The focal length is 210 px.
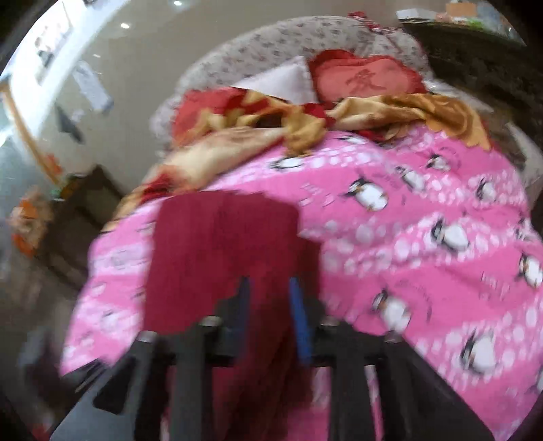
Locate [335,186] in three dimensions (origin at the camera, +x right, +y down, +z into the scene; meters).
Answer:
(0.074, -0.049, 0.235)

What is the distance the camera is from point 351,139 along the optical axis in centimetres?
29.5

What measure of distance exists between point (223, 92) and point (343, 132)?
1.546ft

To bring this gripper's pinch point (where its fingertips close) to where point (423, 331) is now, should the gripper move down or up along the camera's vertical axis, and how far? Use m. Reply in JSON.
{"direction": "down", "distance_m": 0.059}

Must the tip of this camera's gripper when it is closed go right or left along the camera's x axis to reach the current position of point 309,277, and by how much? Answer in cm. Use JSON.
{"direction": "right", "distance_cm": 3.1}

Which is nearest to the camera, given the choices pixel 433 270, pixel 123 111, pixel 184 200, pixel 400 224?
pixel 433 270

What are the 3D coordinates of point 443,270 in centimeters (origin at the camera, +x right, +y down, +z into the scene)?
(17.3, 4.3, 15.5)

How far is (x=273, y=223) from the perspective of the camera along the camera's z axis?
179 millimetres

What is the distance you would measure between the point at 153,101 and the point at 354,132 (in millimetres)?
1265

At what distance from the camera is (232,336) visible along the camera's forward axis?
0.074 metres

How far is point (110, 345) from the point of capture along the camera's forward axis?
10.09 inches

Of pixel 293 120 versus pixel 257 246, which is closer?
pixel 257 246

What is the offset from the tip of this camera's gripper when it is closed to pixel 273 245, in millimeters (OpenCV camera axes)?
(0, -23, 42)

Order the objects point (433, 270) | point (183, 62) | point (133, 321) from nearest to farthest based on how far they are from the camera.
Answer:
1. point (433, 270)
2. point (133, 321)
3. point (183, 62)

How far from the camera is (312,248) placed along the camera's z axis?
18.8 cm

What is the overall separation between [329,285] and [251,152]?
0.249 metres

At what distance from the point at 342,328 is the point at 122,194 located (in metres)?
2.114

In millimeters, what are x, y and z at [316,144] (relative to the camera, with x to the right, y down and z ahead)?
(69, -130, 301)

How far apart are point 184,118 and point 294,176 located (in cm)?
65.8

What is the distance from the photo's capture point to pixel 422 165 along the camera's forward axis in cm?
28.5

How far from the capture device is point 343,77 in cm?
55.3

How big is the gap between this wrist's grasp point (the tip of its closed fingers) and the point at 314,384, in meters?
0.106

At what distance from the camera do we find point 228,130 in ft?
1.167

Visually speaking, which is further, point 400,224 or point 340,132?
point 340,132

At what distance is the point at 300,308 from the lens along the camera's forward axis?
8.9 centimetres

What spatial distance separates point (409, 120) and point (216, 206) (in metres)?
0.360

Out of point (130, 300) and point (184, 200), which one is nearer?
point (184, 200)
